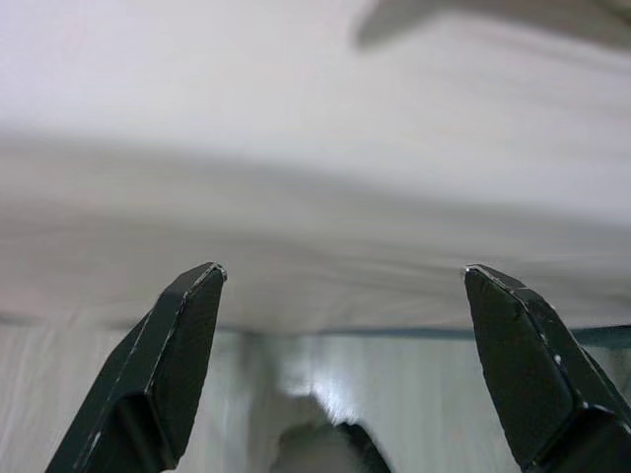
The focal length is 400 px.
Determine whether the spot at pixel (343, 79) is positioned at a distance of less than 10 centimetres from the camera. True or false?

False.

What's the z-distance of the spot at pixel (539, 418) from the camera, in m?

Around 0.072 metres.

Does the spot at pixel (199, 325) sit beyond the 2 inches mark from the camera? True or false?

True.

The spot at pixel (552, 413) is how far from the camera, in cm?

Around 6.9 centimetres.

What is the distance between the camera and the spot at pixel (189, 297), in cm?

Around 8.4 centimetres.

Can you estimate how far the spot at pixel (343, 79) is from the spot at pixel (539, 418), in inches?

Around 5.5 inches.

